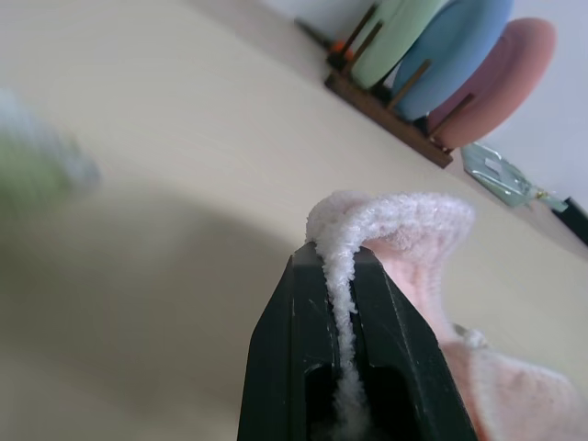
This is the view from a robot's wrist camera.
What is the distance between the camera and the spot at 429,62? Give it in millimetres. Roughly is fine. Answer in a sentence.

The range from the camera to the spot at 429,62 is 411 millimeters.

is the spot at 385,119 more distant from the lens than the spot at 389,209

yes

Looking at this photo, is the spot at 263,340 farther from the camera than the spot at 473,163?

no

